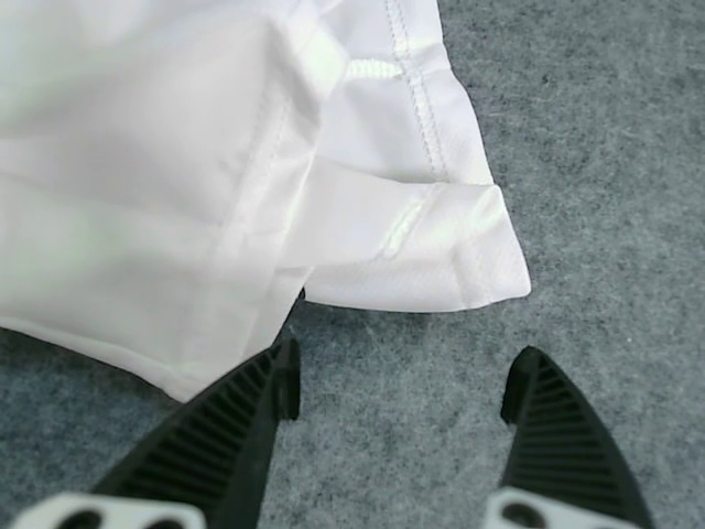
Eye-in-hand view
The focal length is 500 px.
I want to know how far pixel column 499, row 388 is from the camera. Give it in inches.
6.2 in

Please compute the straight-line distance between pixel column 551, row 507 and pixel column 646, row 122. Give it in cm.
15.7 cm

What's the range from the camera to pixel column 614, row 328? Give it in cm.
16.4 cm

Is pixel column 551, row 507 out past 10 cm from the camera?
no

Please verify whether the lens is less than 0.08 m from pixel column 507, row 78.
no

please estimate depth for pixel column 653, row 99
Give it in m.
0.182 m

